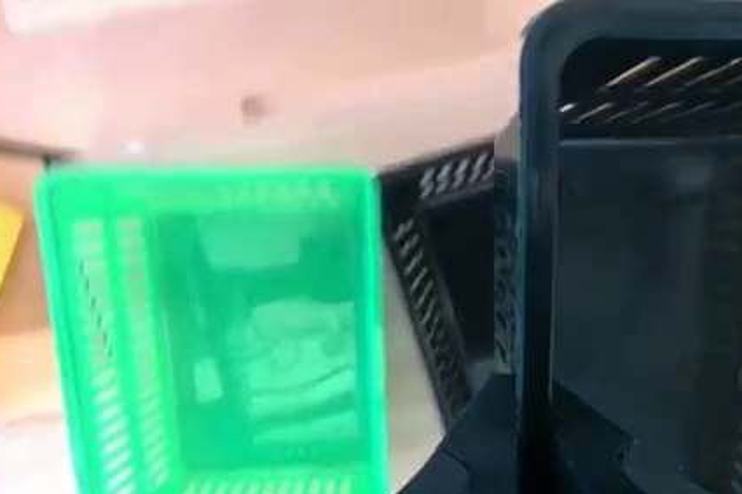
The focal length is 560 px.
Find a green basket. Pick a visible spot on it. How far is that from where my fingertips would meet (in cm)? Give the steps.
Where the fingertips would meet: pixel (507, 403), depth: about 10.9 cm
Green basket: pixel (208, 339), depth: about 26.7 cm
Forward = object depth - fingertip depth = 26.7 - 10.9 = 15.8 cm
Right of the fingertips: about -12.8 cm
Down from the fingertips: about -0.3 cm
Straight-line distance = sqrt(forward^2 + right^2 + down^2) = sqrt(15.8^2 + (-12.8)^2 + (-0.3)^2) = 20.3 cm
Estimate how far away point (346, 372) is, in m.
0.276
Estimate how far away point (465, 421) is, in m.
0.082
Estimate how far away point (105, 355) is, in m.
0.220
